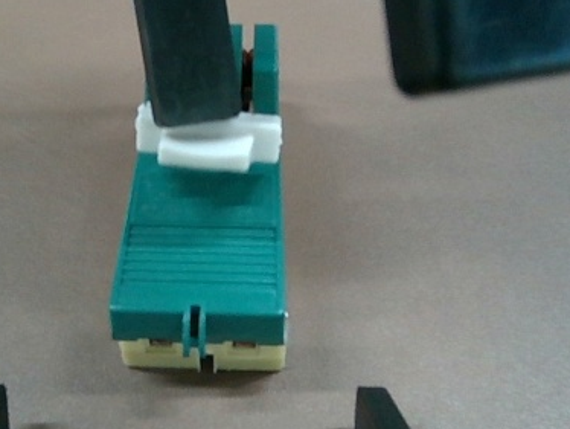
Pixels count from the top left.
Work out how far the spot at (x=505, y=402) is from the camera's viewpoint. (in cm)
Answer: Maybe 16.3 centimetres.
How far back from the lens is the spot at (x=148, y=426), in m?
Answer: Roughly 0.150 metres from the viewpoint.
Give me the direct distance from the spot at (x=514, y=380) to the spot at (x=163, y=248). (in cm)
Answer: Somewhere around 10.1 centimetres.
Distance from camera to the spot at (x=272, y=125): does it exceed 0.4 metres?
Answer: No
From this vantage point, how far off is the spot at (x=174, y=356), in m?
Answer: 0.155 metres or so.
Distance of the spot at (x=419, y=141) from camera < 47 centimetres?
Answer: Yes
